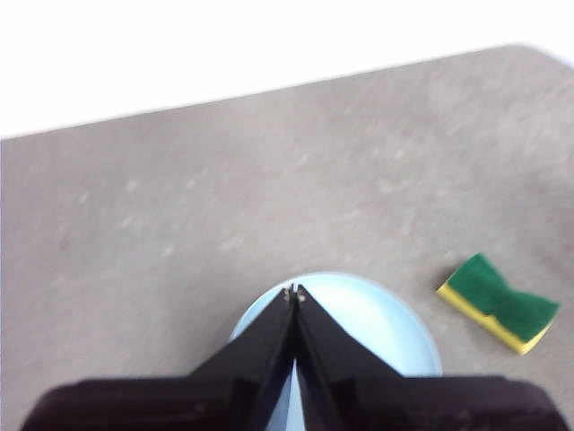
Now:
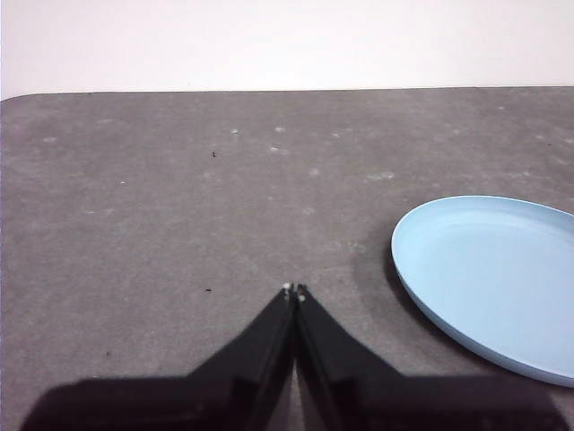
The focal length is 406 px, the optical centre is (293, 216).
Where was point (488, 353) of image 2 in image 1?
out of view
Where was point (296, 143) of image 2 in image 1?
[151, 204]
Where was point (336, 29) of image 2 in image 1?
[177, 47]
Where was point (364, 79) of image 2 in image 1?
[218, 89]
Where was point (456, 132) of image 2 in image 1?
[304, 158]
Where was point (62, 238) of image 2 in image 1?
out of view
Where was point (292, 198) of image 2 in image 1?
[149, 293]
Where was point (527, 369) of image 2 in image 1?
out of view
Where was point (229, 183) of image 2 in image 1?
[85, 285]
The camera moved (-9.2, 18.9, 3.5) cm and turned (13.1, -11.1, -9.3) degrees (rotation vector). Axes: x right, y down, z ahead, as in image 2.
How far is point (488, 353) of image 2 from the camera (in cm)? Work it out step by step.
Same point in image 1: out of view, so can't triangulate
Depth ≈ 23.6 cm
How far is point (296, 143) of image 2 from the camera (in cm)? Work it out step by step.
Same point in image 1: (151, 204)
Lens distortion: small
Without the rotation = (151, 204) rotated by (-13.1, 11.1, 9.3) degrees = (230, 280)
Disparity in y = 280 − 143 = 137 px
Pixels from centre = 280 − 216 = 64 px
Depth = (focal length × move down − pixels from centre × move ahead) / disparity = (406 × 18.9 − 64 × 3.5) / 137 = (7673.4 − 224) / 137 = 7449.4 / 137 = 54.4 cm
